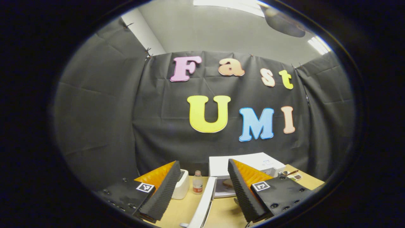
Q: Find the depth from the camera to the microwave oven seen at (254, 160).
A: approx. 20.4 inches
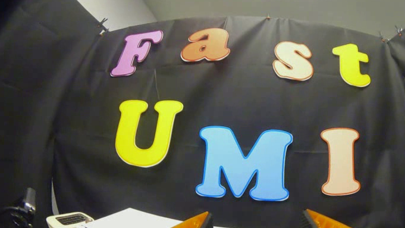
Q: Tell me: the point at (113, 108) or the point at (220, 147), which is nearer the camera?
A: the point at (220, 147)
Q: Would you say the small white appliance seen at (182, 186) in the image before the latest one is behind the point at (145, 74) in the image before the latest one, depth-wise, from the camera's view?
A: no
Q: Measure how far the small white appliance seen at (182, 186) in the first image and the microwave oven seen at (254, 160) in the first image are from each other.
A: approx. 18.4 inches
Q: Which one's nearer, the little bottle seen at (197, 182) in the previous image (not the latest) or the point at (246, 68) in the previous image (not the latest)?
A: the little bottle seen at (197, 182) in the previous image (not the latest)
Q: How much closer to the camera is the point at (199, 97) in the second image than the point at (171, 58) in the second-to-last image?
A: 4.8 inches
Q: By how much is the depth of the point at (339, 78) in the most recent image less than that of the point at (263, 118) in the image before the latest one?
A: 4.8 inches
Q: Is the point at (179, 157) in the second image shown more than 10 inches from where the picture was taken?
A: yes
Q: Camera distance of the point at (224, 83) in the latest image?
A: approx. 30.1 inches
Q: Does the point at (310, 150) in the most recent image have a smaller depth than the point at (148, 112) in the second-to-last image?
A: yes
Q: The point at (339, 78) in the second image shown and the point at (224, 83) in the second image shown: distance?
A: approx. 20.1 inches
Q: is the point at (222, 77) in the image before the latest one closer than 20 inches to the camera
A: no
